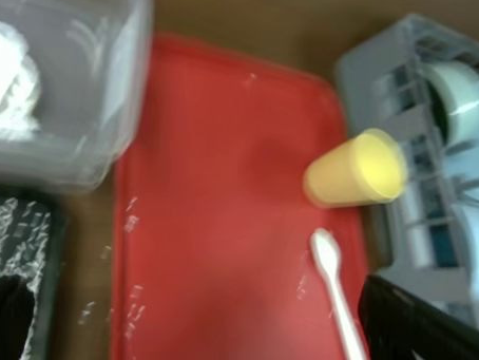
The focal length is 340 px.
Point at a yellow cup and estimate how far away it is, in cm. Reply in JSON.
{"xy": [356, 176], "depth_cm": 32.6}
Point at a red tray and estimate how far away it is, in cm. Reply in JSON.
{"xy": [222, 297], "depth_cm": 32.6}
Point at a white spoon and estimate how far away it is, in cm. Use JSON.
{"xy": [323, 243], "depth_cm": 39.2}
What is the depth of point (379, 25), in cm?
52.3
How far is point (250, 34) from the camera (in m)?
0.45
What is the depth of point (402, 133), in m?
0.42
